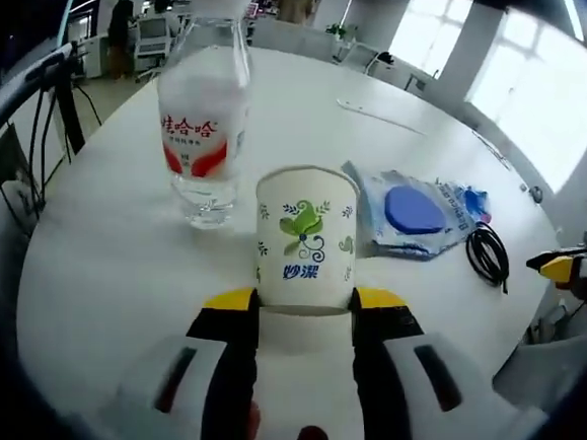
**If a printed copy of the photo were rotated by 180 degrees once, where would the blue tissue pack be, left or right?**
left

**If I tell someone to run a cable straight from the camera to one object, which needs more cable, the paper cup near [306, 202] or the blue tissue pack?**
the blue tissue pack

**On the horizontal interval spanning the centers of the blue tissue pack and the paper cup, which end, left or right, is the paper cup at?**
left

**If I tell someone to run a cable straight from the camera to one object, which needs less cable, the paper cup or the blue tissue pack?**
the paper cup

